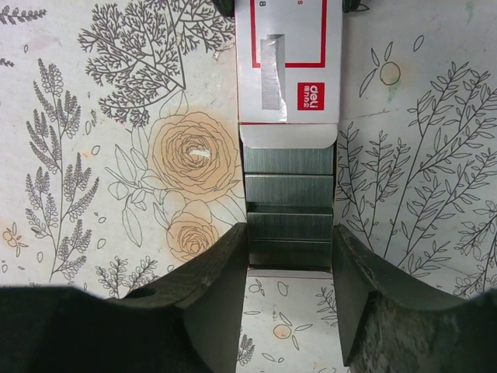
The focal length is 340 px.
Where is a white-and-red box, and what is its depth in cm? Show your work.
Position in the image: (287, 29)
Opposite edges: (238, 73), (340, 73)
Size in pixels = 340 - 238 = 102 px
Physical size ≈ 3.7 cm
Depth = focal length * physical size / size in pixels = 340 * 3.7 / 102 = 12.3 cm
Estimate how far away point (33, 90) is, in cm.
14.6
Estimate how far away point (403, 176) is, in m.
0.14
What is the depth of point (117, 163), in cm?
15.2
